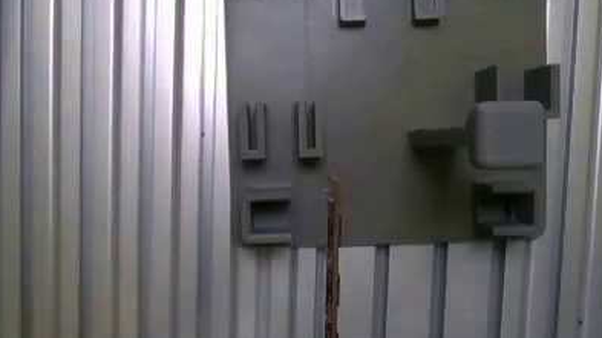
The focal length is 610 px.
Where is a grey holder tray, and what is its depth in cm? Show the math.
Location: (389, 71)
Edge pixels: (229, 79), (557, 71)
Apparent size = sqrt((557 - 229)**2 + (79 - 71)**2) = 328 px
True size ~ 19.8 cm
Distance = focal length * true size / apparent size = 610 * 19.8 / 328 = 36.8 cm
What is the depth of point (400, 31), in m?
0.386
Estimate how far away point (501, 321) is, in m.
0.408
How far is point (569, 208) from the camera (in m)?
0.402
